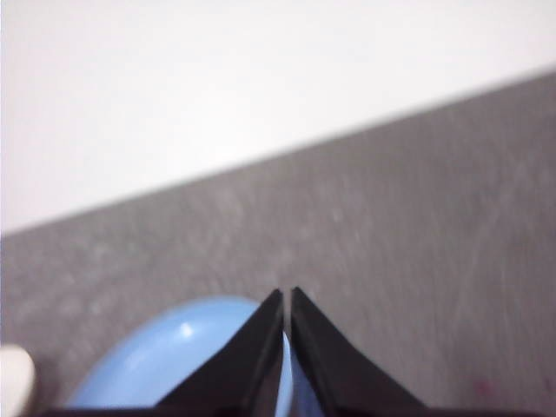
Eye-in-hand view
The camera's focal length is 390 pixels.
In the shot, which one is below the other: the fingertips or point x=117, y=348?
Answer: Point x=117, y=348
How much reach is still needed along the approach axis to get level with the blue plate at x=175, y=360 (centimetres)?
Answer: 18.1
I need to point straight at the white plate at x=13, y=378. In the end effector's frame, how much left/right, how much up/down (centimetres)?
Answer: 28.2 to the left and 23.9 down
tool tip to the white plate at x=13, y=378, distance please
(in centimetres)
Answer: 42.4
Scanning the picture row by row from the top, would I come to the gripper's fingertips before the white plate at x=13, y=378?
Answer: Yes
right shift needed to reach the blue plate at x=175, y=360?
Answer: No
